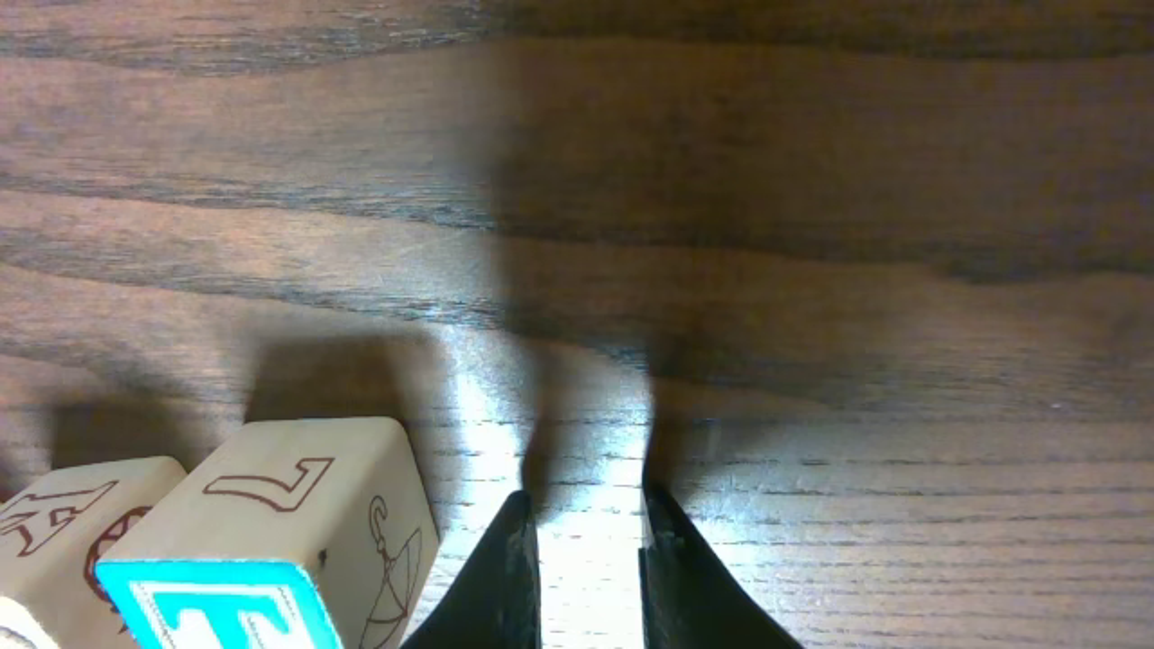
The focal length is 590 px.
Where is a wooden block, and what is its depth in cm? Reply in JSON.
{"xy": [278, 556], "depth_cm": 6.8}
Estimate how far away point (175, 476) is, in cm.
10.3
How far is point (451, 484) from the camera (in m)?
0.10
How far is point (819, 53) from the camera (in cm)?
6.6
